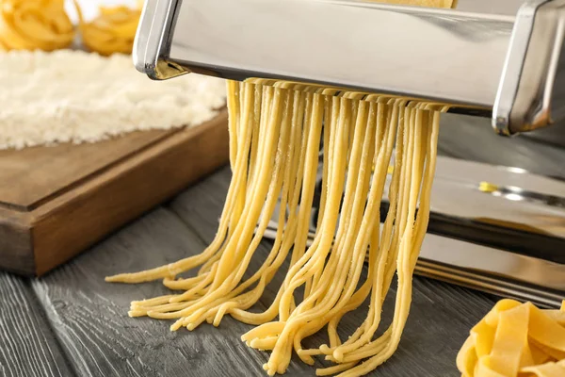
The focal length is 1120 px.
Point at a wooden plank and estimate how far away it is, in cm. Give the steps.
Location: (126, 192)
Opposite edges: (34, 247), (226, 130)
Span in the image = sqrt((226 - 34)^2 + (247 - 130)^2) = 225 px
Real span ≈ 13.0 cm
Distance from the camera = focal length * real span / span in the image = 1120 * 13.0 / 225 = 64.7 cm
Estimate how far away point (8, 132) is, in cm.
68.0
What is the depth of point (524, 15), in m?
0.472
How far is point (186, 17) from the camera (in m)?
0.516
